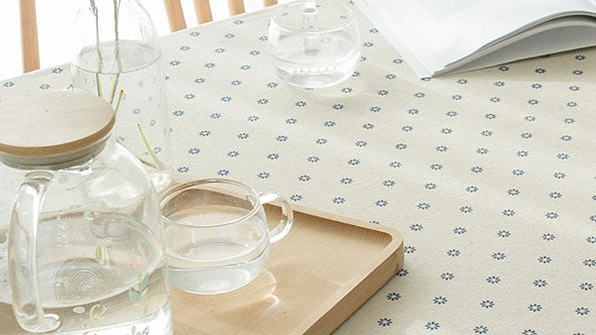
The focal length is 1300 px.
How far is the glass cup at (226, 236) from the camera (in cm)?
91.5
